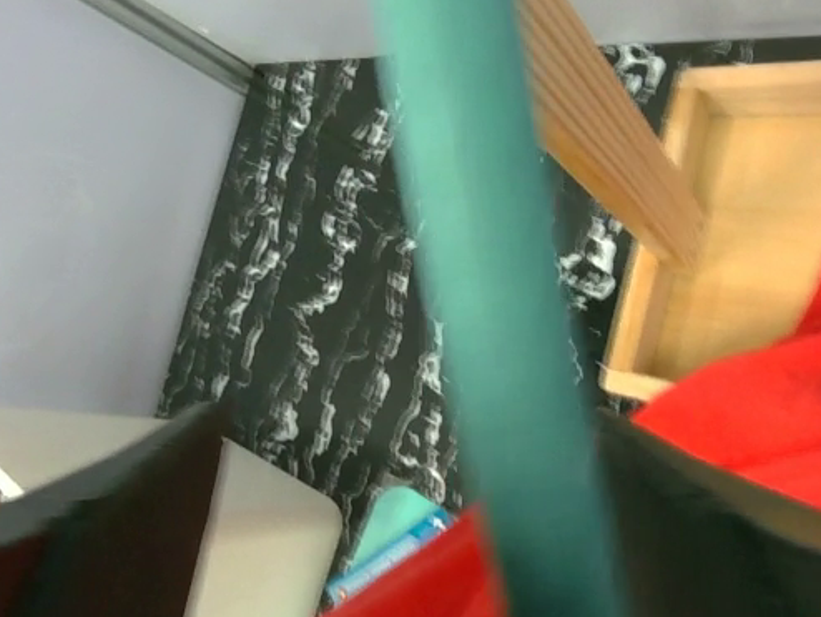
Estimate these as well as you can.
1. Relative to my fingertips, how far to the side is the red cloth @ column 820, row 416? Measure in metres. Use signs: + is right.
0.238
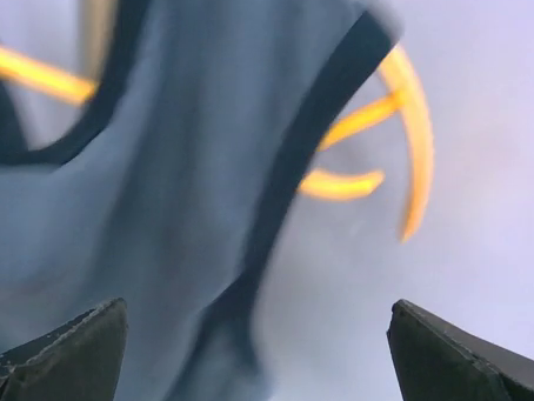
2. Relative to my fingertips, how far to the side is the fabric @ column 153, row 207? Measure in metres. Count right as positive.
-0.037
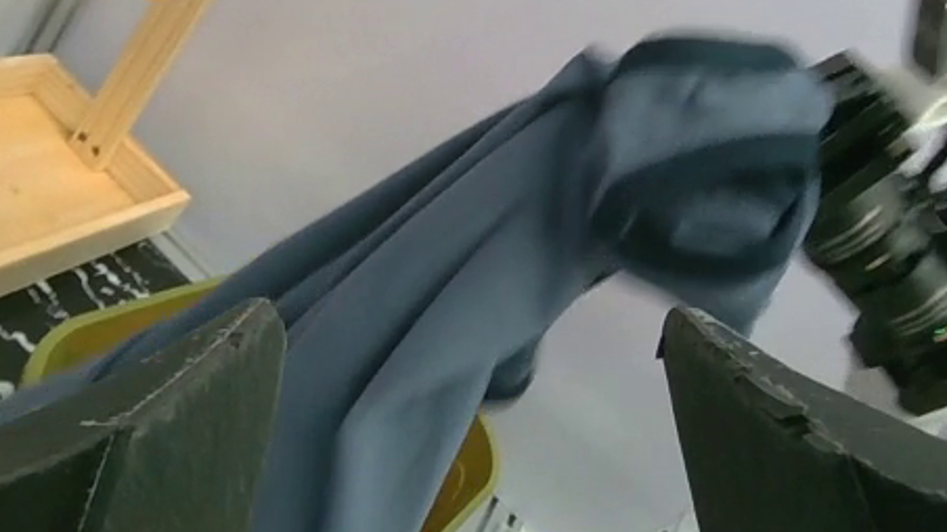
3. Relative to my fingertips, how far to the side is the fabric @ column 663, row 164? Measure in metres. Use signs: + is right.
0.069
